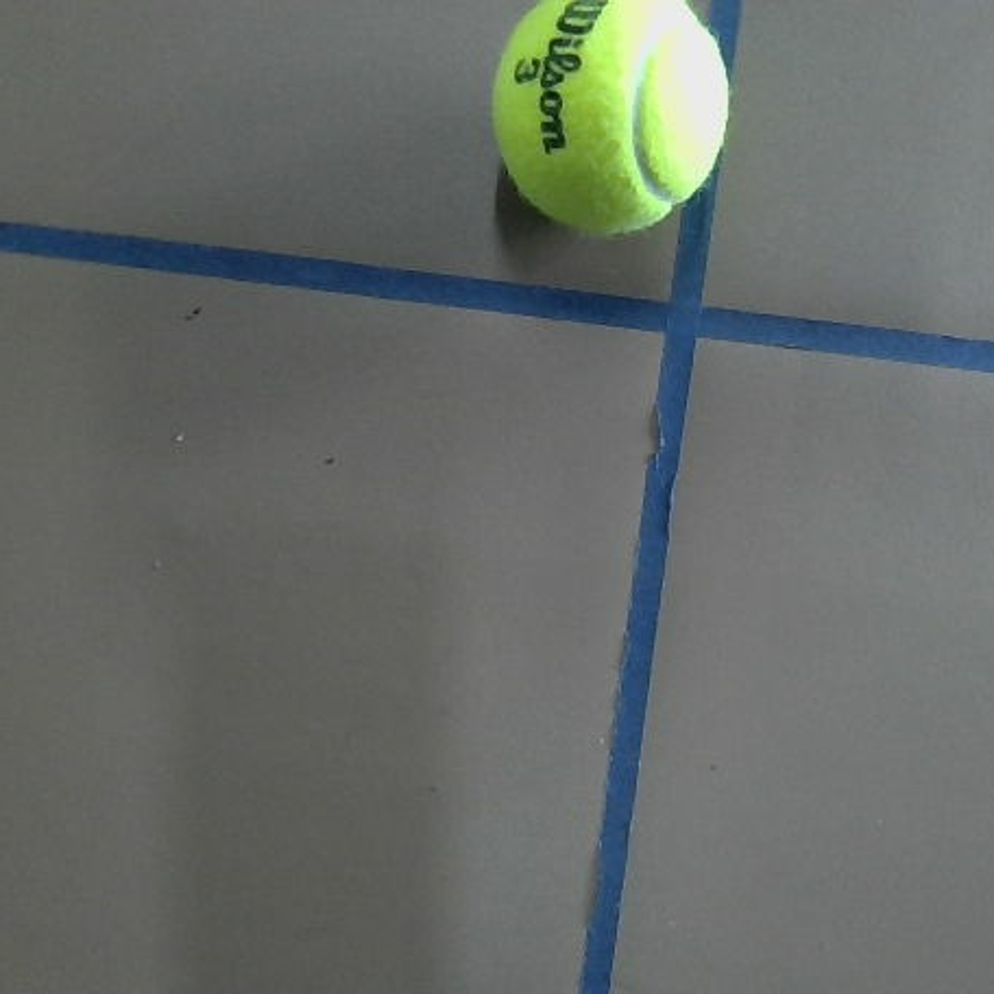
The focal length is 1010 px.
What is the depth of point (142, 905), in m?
0.345
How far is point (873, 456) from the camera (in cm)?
33.1
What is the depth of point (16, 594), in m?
0.337
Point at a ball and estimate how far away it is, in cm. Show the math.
Position in the image: (611, 86)
Opposite edges: (493, 117), (726, 117)
Span in the image = 726 - 493 = 233 px
True span: about 6.4 cm
Depth = focal length * true span / span in the image = 1010 * 6.4 / 233 = 27.7 cm
